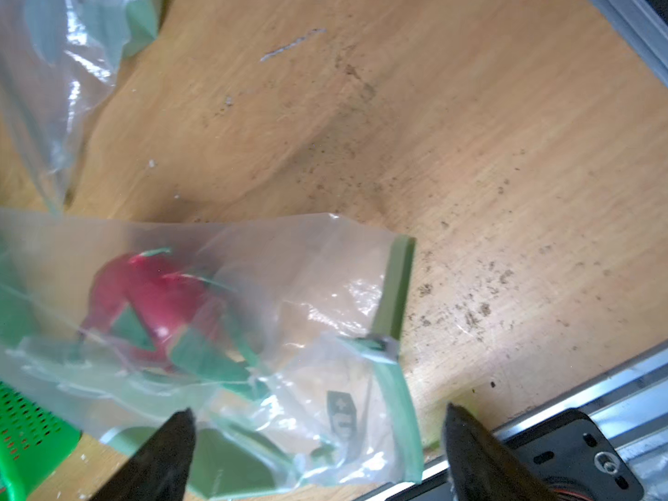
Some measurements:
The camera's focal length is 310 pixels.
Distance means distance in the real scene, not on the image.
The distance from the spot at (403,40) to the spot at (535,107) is 111 mm.
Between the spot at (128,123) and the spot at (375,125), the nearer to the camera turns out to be the spot at (375,125).
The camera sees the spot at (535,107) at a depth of 242 mm.
